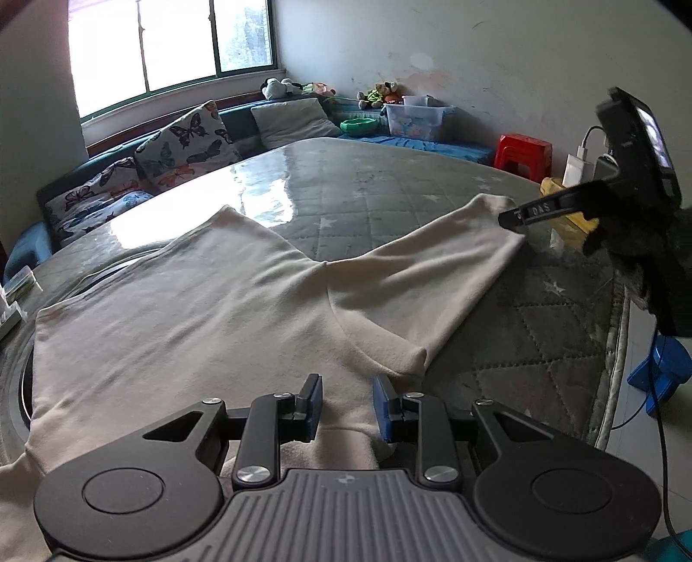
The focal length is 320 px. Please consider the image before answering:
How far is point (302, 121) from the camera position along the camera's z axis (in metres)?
2.11

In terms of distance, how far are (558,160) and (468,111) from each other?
69.8 cm

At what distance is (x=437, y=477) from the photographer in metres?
0.06

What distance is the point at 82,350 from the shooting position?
8.27 inches

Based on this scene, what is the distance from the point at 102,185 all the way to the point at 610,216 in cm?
206.3

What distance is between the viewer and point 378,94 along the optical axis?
2.10m

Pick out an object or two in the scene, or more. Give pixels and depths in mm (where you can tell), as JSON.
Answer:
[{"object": "red stool", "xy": [523, 151], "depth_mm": 1411}, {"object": "cream long-sleeved garment", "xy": [208, 311], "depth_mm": 240}, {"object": "clear plastic box", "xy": [415, 117]}, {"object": "grey quilted mattress", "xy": [541, 337], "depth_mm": 196}, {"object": "blue stool", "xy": [662, 372]}]

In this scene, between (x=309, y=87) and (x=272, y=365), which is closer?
(x=272, y=365)

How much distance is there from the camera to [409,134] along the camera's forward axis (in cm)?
196.2

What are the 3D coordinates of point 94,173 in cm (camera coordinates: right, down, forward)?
(-150.9, -77.8, 133.5)

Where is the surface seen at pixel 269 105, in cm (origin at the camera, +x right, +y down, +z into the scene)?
(-58.5, -146.5, 198.3)

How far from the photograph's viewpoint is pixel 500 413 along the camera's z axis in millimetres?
87

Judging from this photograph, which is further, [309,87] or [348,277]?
[309,87]

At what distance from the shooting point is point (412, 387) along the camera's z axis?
0.17m

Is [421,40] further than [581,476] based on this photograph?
Yes

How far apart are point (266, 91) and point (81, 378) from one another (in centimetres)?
265.7

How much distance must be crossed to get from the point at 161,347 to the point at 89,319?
0.12 m

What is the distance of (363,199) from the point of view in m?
0.39
